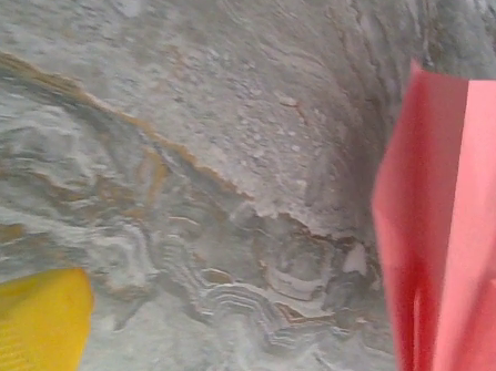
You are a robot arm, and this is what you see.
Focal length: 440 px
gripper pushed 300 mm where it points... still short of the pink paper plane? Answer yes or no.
no
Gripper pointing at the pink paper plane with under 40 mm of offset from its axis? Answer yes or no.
no
